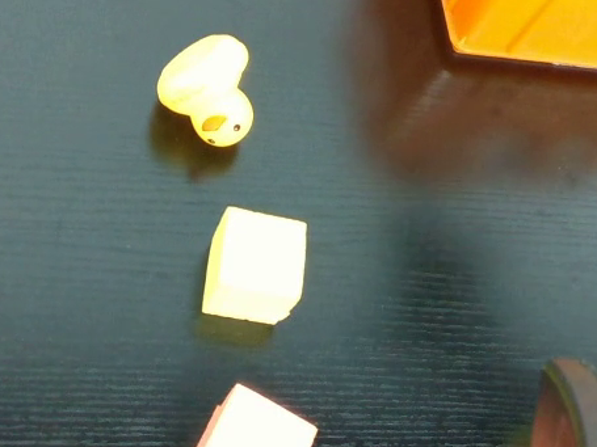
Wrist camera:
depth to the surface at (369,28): 471 mm.
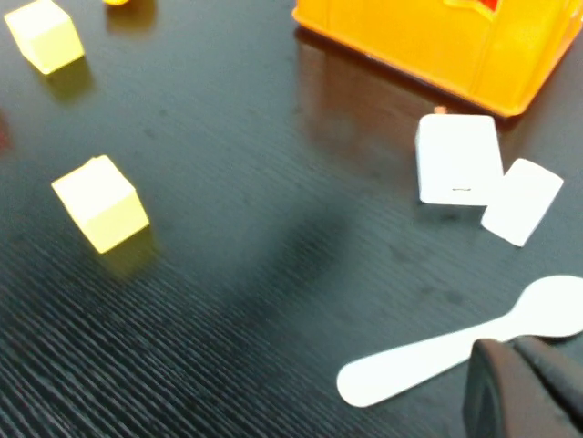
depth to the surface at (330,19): 442 mm.
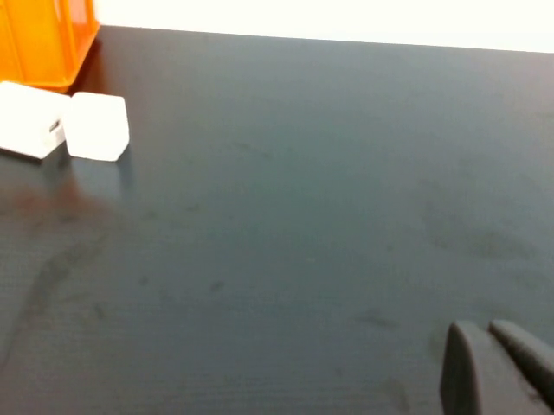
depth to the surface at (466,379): 92 mm.
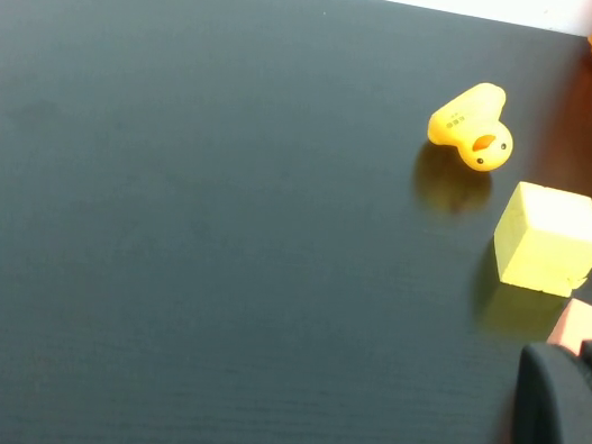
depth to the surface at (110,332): 265 mm.
